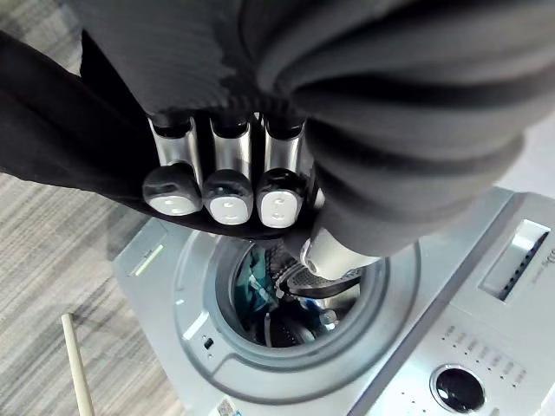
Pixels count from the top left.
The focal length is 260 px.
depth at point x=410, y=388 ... 306 mm
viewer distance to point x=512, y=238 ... 333 mm
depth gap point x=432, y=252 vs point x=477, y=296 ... 52 mm
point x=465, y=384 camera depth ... 288 mm
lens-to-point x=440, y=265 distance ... 357 mm
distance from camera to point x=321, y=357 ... 373 mm
